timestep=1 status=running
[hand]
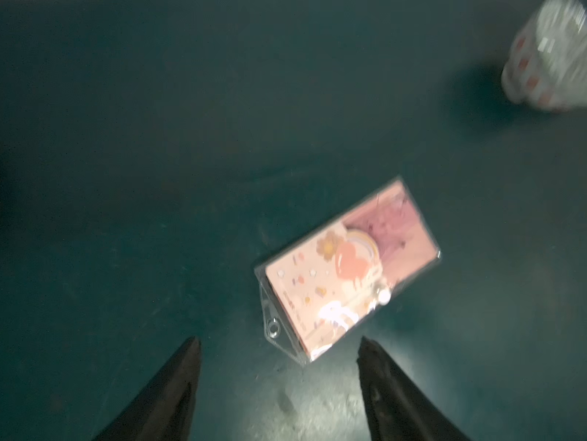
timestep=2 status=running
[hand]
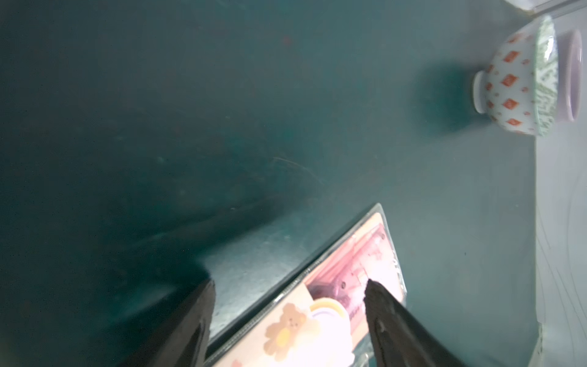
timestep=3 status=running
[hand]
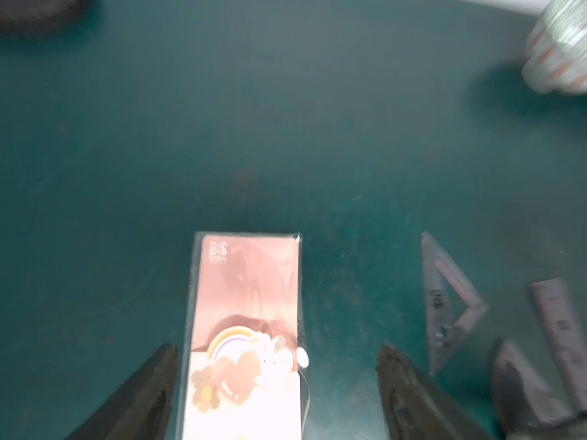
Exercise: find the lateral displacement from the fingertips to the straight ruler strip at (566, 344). 25.5 cm right
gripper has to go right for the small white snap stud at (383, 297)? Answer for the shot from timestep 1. yes
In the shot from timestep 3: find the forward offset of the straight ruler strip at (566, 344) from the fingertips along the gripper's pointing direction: 9.3 cm
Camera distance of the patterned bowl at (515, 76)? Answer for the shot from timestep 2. 20.2 cm
